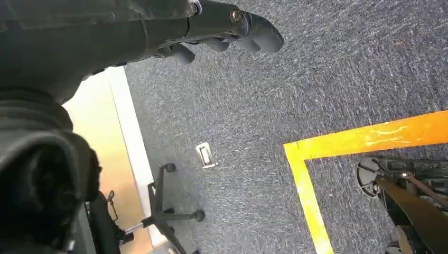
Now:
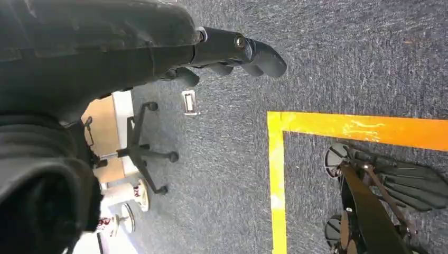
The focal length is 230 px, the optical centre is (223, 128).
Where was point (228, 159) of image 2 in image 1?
[256, 204]
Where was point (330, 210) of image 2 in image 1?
[383, 238]
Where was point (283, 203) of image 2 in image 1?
[328, 242]
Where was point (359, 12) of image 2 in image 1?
[343, 30]
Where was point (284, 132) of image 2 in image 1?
[306, 160]
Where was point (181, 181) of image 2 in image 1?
[212, 241]
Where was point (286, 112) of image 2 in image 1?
[302, 140]
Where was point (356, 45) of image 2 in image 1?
[351, 59]
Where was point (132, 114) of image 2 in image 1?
[152, 180]
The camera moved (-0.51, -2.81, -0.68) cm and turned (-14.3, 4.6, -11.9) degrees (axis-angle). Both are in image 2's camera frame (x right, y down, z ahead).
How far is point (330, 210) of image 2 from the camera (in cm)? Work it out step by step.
Same point in image 1: (383, 238)
Lens distortion: small
With the camera's turn undone = (383, 238) rotated by (14.3, -4.6, 11.9) degrees = (327, 195)
Disparity in y = 195 - 210 = -15 px
Pixels from centre = 195 - 128 = 67 px
Depth = (focal length * move down - pixels from centre * move ahead) / disparity = (230 * (-2.81) - 67 * (-0.68)) / (-15) = (-646.3 - (-45.56)) / (-15) = -600.74 / (-15) = 40.0 cm
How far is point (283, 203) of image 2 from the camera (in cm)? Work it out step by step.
Same point in image 1: (328, 242)
Lens distortion: small
With the camera's turn undone = (328, 242) rotated by (14.3, -4.6, 11.9) degrees = (281, 190)
Disparity in y = 190 - 203 = -13 px
Pixels from centre = 190 - 128 = 62 px
Depth = (focal length * move down - pixels from centre * move ahead) / disparity = (230 * (-2.81) - 62 * (-0.68)) / (-13) = (-646.3 - (-42.16)) / (-13) = -604.14 / (-13) = 46.5 cm
